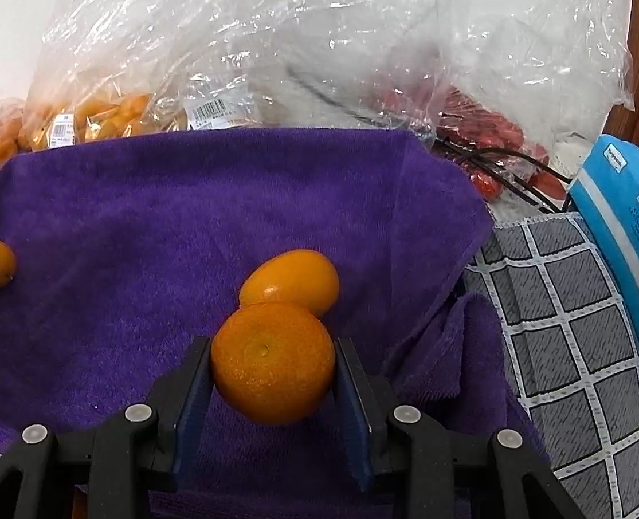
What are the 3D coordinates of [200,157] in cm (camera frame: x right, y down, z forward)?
(-7.6, -6.7, 21.5)

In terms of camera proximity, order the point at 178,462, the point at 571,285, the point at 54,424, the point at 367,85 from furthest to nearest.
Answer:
the point at 367,85 → the point at 571,285 → the point at 54,424 → the point at 178,462

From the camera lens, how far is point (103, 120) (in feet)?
0.786

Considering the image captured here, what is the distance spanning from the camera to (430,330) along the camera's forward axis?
132 millimetres

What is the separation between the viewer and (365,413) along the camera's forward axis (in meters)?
0.078

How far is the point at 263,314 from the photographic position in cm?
10.9

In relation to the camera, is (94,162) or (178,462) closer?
(178,462)

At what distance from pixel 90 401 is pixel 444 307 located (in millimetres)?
158

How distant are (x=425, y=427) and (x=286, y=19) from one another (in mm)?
220

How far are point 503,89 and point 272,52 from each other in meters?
0.204

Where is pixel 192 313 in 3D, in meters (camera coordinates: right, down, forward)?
(-0.060, 0.026, 0.159)

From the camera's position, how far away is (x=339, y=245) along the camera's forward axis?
19.0 cm

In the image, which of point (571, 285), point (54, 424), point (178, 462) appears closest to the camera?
point (178, 462)

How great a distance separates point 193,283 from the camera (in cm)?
17.1

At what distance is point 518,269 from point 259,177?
6.58 inches

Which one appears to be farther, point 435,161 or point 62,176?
point 62,176

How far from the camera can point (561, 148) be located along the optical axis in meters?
0.270

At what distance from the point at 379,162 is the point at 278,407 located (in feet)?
0.519

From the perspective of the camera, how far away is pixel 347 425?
87 mm

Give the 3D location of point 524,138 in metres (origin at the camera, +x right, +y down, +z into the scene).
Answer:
(0.168, -0.095, 0.239)

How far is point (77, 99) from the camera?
24.7 centimetres

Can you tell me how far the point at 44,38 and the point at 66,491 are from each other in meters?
0.362

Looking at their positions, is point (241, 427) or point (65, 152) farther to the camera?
point (65, 152)
